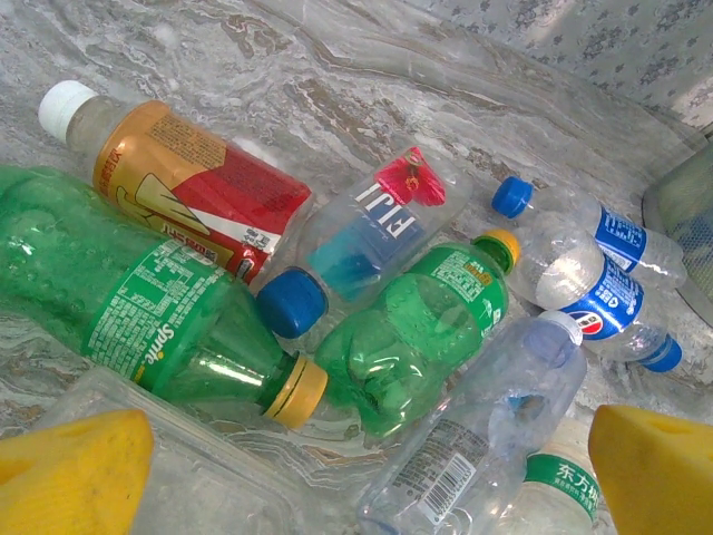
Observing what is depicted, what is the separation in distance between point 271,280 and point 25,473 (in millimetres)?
151

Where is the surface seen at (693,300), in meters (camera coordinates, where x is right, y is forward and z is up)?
(0.323, 0.421, -0.031)

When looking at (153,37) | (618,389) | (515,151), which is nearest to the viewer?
(153,37)

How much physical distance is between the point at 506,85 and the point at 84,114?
414mm

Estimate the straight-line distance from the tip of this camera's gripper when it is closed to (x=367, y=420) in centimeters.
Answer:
12.5

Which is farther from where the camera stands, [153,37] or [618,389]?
[618,389]

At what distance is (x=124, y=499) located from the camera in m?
0.084

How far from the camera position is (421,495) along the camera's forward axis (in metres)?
0.185

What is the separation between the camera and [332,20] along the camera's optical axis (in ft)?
1.291

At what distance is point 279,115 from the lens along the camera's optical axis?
31.4 centimetres

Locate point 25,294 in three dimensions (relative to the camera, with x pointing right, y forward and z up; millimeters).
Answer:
(-123, 158, -10)

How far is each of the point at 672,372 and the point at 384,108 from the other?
332 mm

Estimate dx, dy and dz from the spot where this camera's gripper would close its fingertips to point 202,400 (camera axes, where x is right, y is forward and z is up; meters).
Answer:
(-0.067, 0.087, -0.020)

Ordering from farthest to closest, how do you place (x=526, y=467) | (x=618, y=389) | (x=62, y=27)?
(x=618, y=389) > (x=62, y=27) > (x=526, y=467)

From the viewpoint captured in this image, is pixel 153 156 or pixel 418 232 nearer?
pixel 153 156

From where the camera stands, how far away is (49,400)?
18.5 centimetres

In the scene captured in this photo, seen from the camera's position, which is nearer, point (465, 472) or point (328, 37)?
point (465, 472)

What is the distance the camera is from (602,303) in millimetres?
290

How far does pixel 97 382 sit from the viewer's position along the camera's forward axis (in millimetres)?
151

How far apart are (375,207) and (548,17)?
0.450m

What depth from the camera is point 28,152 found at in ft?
0.748

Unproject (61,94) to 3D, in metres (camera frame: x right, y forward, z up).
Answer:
(-0.142, 0.204, 0.082)

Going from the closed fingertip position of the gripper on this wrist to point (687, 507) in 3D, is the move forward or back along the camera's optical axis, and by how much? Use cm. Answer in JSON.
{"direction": "back", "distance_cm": 2.7}

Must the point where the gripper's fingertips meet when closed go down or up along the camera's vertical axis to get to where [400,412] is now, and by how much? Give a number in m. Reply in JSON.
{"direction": "down", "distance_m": 0.031}

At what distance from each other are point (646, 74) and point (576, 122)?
211 mm

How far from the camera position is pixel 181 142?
201 mm

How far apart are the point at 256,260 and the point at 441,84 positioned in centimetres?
30.6
